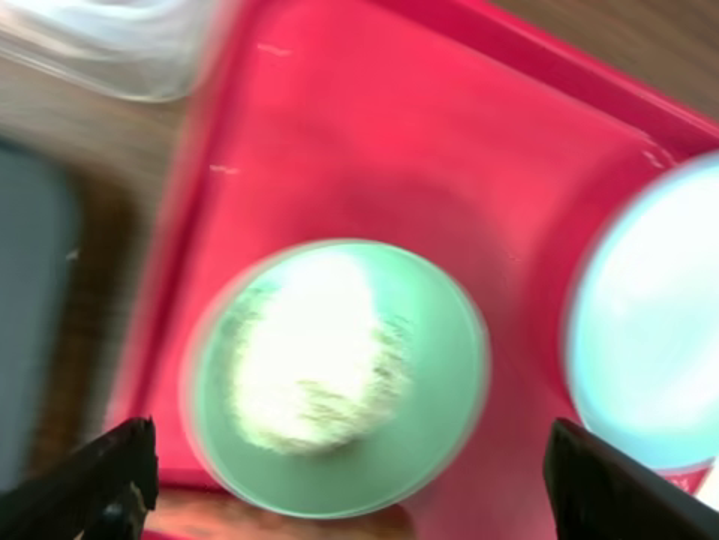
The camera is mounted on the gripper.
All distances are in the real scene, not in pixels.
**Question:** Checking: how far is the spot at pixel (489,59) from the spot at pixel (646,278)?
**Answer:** Somewhere around 154 mm.

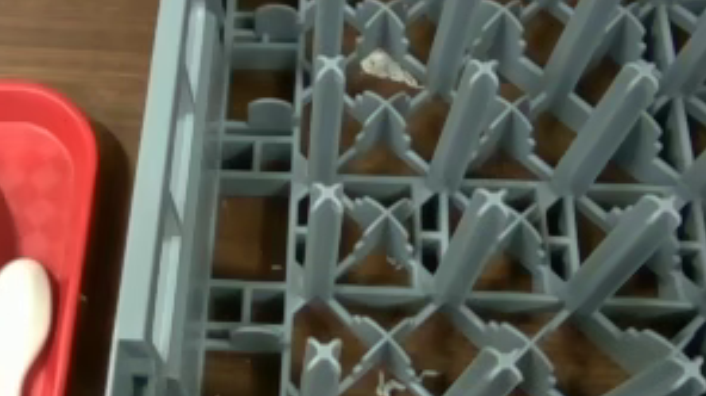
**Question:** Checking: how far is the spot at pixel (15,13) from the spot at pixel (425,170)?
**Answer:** Somewhere around 233 mm.

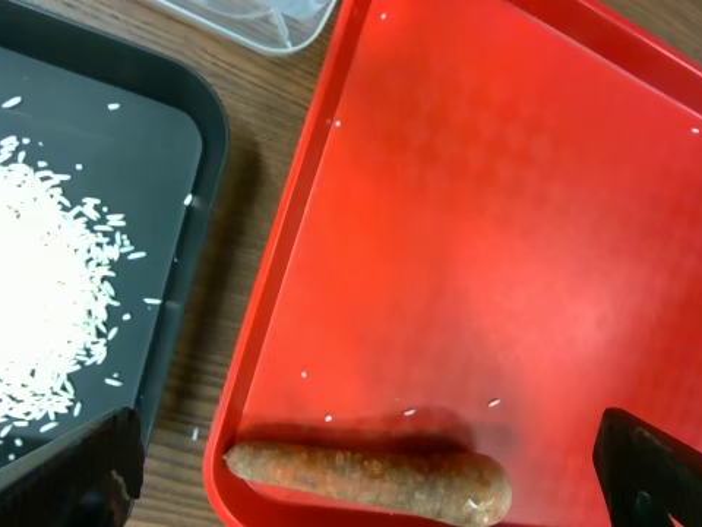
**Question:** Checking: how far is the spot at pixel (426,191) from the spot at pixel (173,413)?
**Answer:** Somewhere around 159 mm.

